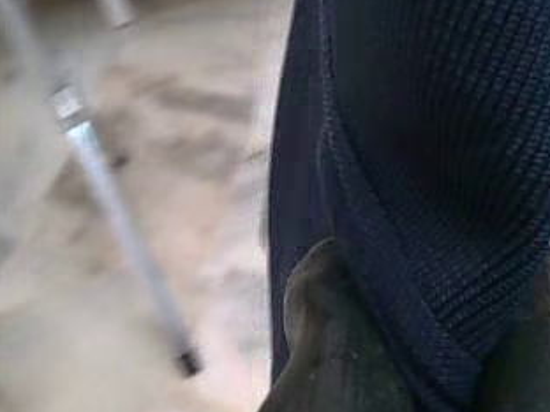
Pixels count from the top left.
If I'm looking through this camera, how far away is the surface at (475, 124)? 6.1 centimetres from the camera.
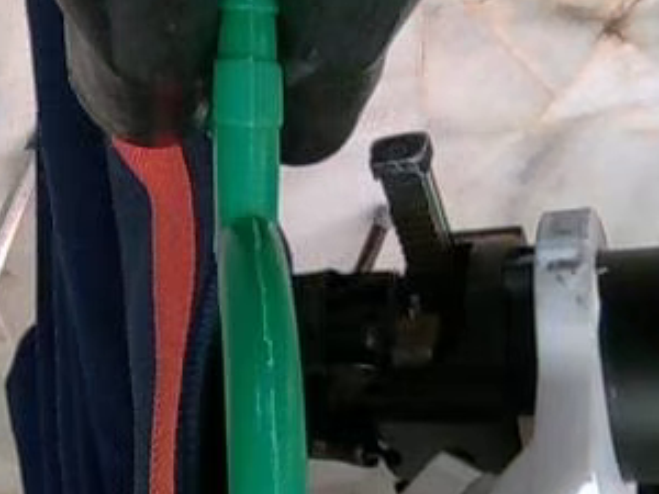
If I'm looking through this camera, how far away is the surface at (624, 121)? 113.9 centimetres from the camera.
